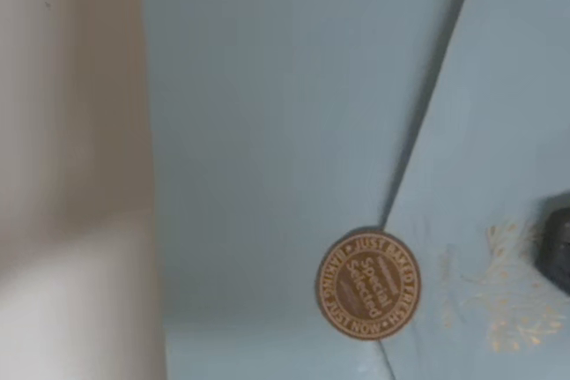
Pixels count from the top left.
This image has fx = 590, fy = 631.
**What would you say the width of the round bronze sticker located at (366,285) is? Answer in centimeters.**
2.6cm

